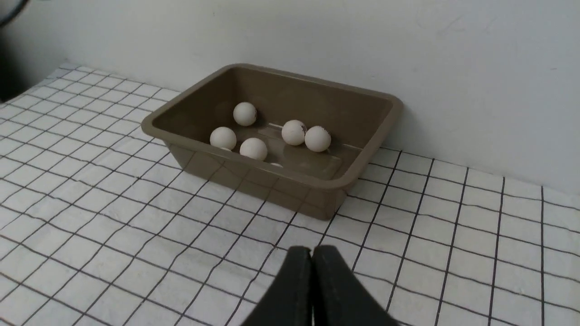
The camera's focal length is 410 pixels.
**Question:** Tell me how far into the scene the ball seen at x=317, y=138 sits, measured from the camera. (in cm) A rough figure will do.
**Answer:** about 63 centimeters

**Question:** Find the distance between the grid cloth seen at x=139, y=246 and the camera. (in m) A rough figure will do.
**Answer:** about 0.51 meters

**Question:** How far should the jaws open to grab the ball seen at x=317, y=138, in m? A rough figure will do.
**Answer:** about 0.04 meters

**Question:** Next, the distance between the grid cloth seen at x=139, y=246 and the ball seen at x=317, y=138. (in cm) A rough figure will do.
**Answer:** about 29 centimeters

